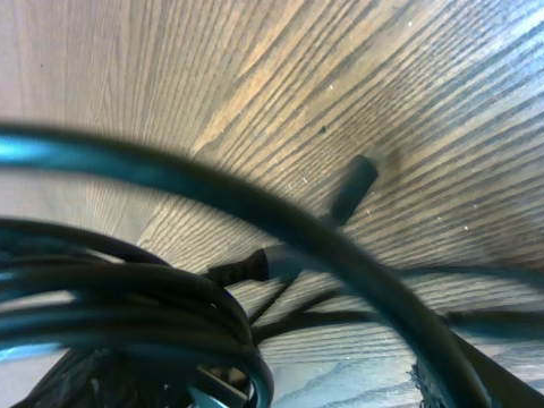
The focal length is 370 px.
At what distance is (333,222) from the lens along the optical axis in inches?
6.94

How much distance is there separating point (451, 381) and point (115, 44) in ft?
1.085

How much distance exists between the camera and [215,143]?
236mm

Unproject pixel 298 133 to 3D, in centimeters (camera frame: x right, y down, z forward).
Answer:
(1.3, -3.4, 17.5)

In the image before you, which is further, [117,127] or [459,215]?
[117,127]

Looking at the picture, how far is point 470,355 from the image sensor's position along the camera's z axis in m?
0.070

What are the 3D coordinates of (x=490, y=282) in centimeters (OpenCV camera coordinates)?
(7.8, 2.8, 12.5)

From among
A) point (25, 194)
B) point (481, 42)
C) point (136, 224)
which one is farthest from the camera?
point (25, 194)

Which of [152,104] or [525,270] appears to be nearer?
[525,270]

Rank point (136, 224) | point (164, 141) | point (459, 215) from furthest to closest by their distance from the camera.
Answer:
point (136, 224) > point (164, 141) > point (459, 215)

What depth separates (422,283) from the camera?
0.485 feet

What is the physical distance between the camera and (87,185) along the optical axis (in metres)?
0.527

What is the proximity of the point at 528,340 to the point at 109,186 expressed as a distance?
1.424ft

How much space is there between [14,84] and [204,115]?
0.585m

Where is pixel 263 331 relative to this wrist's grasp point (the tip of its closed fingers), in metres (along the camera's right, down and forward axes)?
(-0.013, 0.058, 0.173)

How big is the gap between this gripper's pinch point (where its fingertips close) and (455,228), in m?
0.073

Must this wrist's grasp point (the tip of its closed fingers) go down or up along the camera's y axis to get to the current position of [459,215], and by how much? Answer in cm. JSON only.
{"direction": "up", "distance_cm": 3.0}

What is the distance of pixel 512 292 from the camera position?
12.0 cm

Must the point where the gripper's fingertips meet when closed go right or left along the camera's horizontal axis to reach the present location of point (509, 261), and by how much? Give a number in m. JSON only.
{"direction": "right", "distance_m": 0.073}

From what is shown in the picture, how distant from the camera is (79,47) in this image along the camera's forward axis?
1.226 feet

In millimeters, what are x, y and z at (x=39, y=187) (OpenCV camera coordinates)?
(-516, -37, 855)

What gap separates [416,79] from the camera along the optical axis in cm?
12.3

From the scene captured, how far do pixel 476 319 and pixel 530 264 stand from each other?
1.29 inches

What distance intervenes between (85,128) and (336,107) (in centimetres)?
38.5

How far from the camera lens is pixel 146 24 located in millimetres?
255

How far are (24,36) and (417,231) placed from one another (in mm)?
617

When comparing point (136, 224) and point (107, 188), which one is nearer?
point (136, 224)
